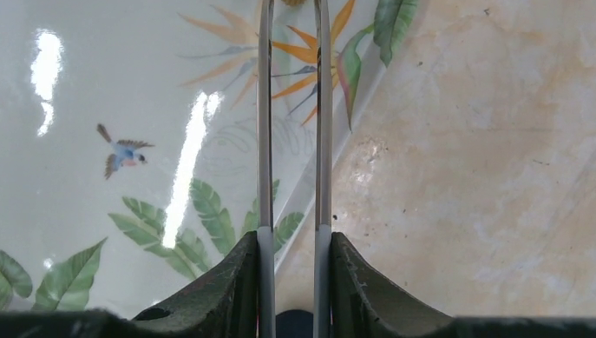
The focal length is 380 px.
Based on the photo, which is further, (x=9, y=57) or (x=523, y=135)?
(x=523, y=135)

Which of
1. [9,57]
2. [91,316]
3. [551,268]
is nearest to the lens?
[91,316]

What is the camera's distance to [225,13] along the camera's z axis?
0.666ft

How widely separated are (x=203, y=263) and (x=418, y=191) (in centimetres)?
14.6

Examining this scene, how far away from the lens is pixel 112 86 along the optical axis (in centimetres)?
20.8

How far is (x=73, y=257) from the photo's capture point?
23.3cm

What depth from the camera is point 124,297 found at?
243 millimetres

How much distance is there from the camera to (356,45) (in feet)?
0.694

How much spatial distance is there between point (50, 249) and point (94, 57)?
0.120 meters

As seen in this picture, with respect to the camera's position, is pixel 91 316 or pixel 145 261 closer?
pixel 91 316

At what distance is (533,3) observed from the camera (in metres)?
0.214

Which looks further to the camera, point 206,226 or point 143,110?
point 206,226

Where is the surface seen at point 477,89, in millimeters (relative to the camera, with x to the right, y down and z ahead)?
(108, -47, 225)

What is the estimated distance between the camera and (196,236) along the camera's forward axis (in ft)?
0.768

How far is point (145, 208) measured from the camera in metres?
0.227

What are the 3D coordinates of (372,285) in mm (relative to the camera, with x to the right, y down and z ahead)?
(18, 28, 90)

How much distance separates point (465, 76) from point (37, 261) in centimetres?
28.5

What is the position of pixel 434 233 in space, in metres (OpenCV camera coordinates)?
(0.091, 0.043, 0.247)

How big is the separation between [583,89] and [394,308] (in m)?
0.233

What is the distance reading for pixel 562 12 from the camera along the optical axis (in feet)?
0.708

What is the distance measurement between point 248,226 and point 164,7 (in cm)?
13.0

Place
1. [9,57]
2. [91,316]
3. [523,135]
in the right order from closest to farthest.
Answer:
1. [91,316]
2. [9,57]
3. [523,135]

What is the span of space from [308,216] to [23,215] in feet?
0.560
